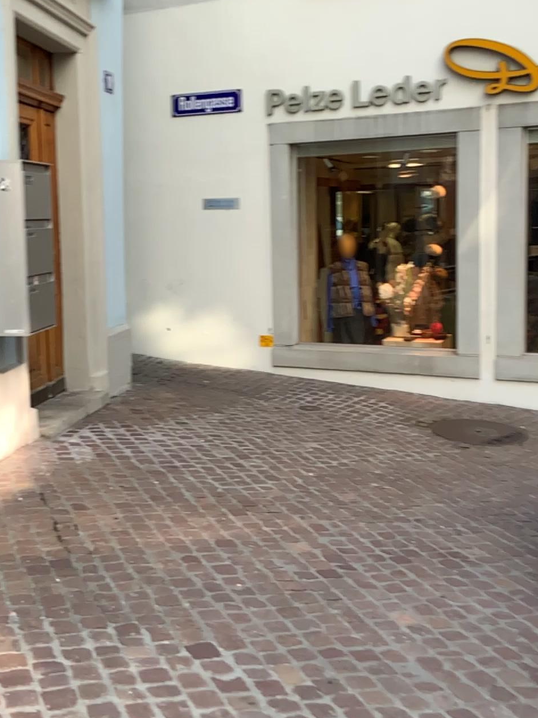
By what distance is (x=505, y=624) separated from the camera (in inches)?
139

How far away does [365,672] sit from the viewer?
9.89ft

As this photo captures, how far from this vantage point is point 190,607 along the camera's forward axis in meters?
3.32

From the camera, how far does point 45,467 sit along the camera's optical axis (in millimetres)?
4893

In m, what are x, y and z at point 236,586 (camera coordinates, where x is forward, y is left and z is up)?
(3.56, 0.13, -0.88)

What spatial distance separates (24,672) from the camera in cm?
275

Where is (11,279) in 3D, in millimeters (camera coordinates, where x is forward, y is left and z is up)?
(4743, 1374, 421)

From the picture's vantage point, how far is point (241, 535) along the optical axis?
4151mm

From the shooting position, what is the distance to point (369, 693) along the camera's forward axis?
289 centimetres

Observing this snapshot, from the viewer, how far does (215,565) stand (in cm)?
376

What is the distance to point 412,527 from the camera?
450cm
